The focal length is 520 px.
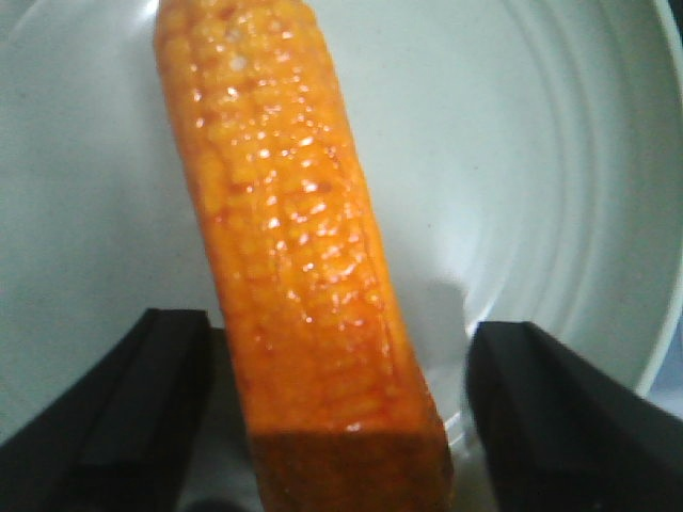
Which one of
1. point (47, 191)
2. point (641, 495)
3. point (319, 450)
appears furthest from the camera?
point (47, 191)

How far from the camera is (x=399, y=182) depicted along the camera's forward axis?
0.14 m

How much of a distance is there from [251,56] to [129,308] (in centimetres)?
6.9

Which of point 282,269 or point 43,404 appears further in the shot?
point 43,404

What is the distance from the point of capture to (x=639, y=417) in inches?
3.04

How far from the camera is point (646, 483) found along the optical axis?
0.07 m

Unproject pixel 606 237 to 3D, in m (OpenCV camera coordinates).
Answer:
(0.067, 0.001, 0.134)

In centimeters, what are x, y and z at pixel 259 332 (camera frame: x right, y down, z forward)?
(-1.4, 1.8, 9.2)

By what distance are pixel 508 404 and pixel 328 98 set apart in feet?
0.21

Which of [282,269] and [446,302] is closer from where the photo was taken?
[282,269]

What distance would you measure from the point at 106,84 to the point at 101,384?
0.243 ft

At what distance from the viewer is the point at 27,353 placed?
0.405 feet

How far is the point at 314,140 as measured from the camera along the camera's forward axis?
9.9cm

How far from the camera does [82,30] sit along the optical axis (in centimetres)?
12.4

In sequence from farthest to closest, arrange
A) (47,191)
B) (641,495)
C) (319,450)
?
1. (47,191)
2. (319,450)
3. (641,495)

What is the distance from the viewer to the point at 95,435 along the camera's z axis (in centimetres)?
7.6

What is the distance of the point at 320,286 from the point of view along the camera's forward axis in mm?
96

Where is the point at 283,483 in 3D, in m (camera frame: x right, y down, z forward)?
(-0.011, 0.045, 0.094)

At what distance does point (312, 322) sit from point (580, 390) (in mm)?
45

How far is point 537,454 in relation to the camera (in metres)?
0.08

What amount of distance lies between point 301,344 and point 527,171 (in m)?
0.08

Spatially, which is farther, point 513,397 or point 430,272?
point 430,272
